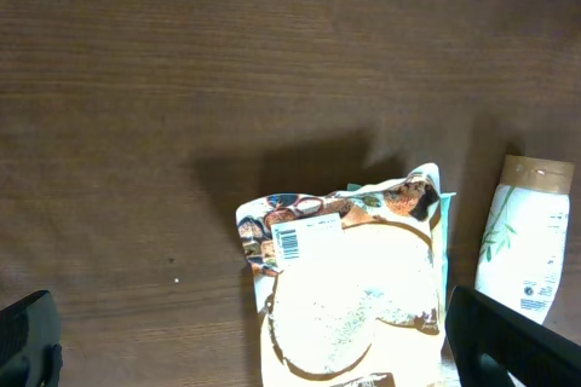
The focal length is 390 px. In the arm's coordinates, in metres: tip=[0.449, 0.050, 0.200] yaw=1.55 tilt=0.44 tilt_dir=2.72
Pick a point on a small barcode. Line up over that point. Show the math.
Small barcode: pixel (291, 248)
Spot straight below the gripper: (202, 201)
Offset right in the image ≈ 0.061 m
Offset up in the image ≈ -0.030 m
Image right, in the arm's axes = (cos(yaw), sin(yaw)) = (cos(1.55), sin(1.55)) = (0.021, 1.000)
Image up, in the arm's axes = (-sin(yaw), cos(yaw)) = (-1.000, 0.021)
Move = offset right × image right + offset up × image up = 0.061 × (0.021, 1.000) + (-0.030) × (-1.000, 0.021) = (0.031, 0.060) m
New position = tip + move = (0.449, 0.050) + (0.031, 0.060) = (0.480, 0.110) m
Distance to move = √(0.031² + 0.060²) = 0.068 m
Lined up already (within 0.02 m)? 0.068 ≥ 0.02, so no
